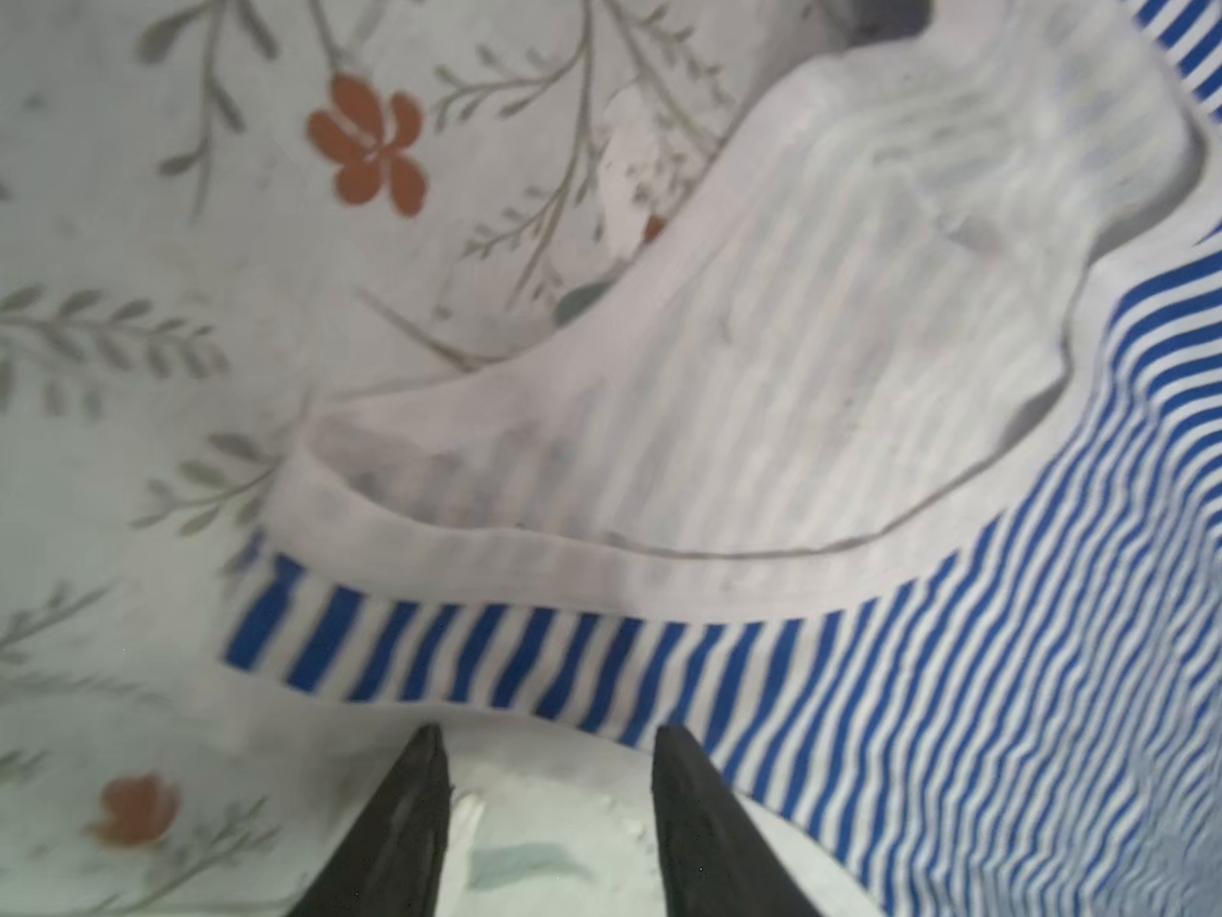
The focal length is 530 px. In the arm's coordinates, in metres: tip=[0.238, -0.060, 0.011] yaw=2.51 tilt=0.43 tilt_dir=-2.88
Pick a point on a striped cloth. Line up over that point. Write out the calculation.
Striped cloth: at (1050, 720)
Where the gripper would land: (540, 726)
Error right in the image ≈ 0.163 m
Error up in the image ≈ -0.035 m
Image right, in the arm's axes = (cos(yaw), sin(yaw)) = (cos(2.51), sin(2.51)) = (-0.807, 0.590)
Image up, in the arm's axes = (-sin(yaw), cos(yaw)) = (-0.590, -0.807)
Move = error right × image right + error up × image up = 0.163 × (-0.807, 0.590) + (-0.035) × (-0.590, -0.807) = (-0.111, 0.124) m
Target = tip + move = (0.238, -0.060) + (-0.111, 0.124) = (0.127, 0.064) m
Length of the move = √((-0.111)² + 0.124²) = 0.166 m
Lined up already (within 0.02 m)? 0.166 ≥ 0.02, so no
